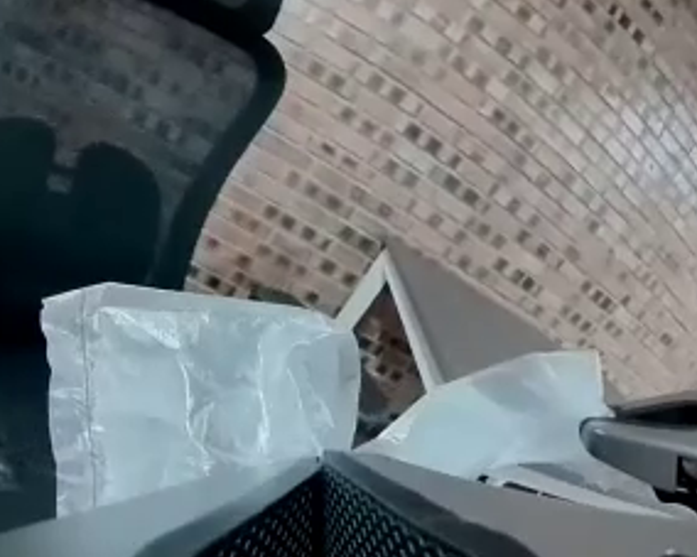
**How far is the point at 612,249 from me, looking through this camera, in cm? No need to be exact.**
117

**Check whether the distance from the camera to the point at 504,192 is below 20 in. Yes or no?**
no

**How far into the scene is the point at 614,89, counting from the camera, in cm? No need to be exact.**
94

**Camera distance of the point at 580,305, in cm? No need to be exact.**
125

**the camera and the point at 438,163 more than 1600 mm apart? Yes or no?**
no

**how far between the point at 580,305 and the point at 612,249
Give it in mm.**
234

